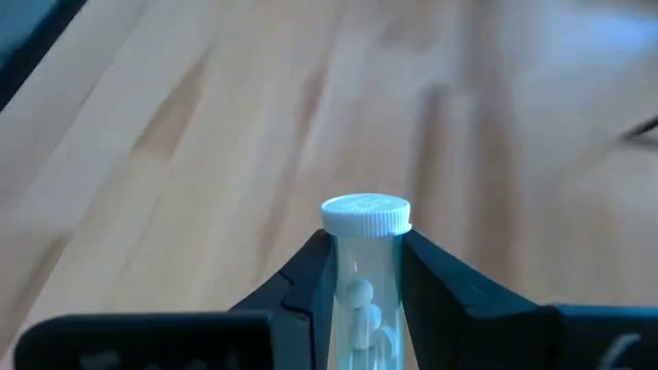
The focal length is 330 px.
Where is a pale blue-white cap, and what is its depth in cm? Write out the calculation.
Position in the image: (366, 215)
Edges: (321, 215), (409, 215)
Apparent span = 409 - 321 = 88 px
True span ~ 2.6 cm
Depth = focal length * true span / apparent span = 330 * 2.6 / 88 = 9.8 cm
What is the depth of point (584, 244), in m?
0.257
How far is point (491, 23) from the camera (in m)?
0.343
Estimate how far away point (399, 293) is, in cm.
9.6
